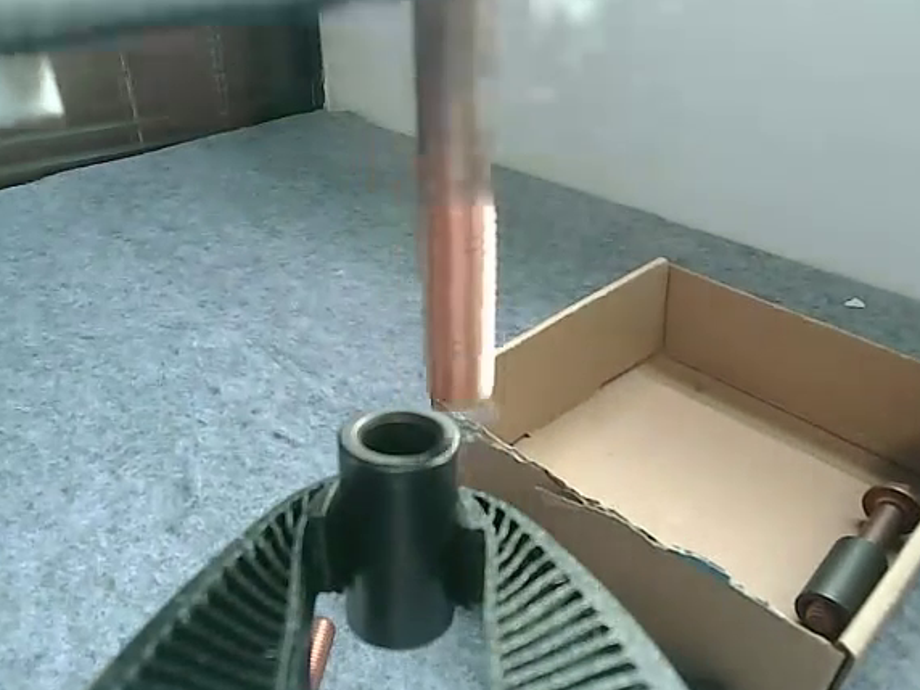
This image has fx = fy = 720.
Judging by the image, how wide do you think the black sleeve is, in millimetres? A rough figure will do.
=> Around 19 mm across.
what is distance of the black sleeve to the camera
Answer in millimetres. A rough figure will do.
=> Close to 104 mm.
Quick question, how long is the black sleeve, in millimetres? A rough figure will do.
=> About 37 mm, I think.
